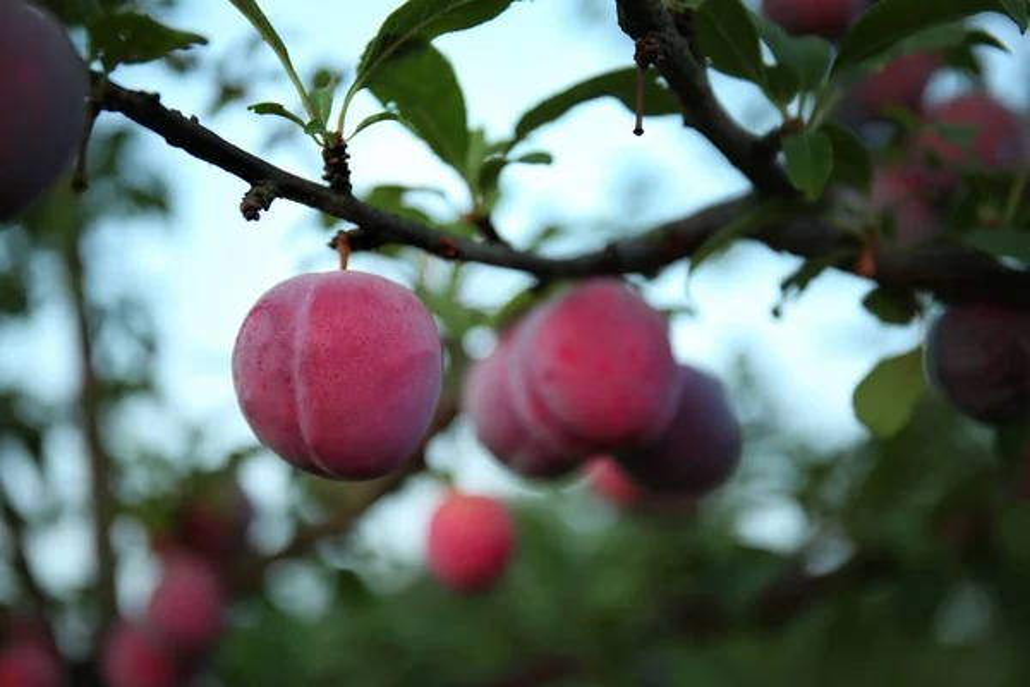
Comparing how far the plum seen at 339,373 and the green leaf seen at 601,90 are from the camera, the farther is the green leaf.
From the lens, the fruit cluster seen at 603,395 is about 38.4 centimetres away.
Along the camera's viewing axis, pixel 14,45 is 27.1 centimetres out.
